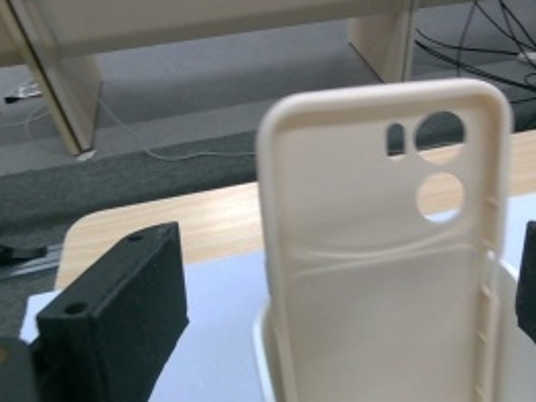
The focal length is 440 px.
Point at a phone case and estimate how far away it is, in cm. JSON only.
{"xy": [378, 277], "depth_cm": 15.9}
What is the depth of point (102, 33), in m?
1.346
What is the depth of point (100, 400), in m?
0.068
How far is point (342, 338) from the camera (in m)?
0.163
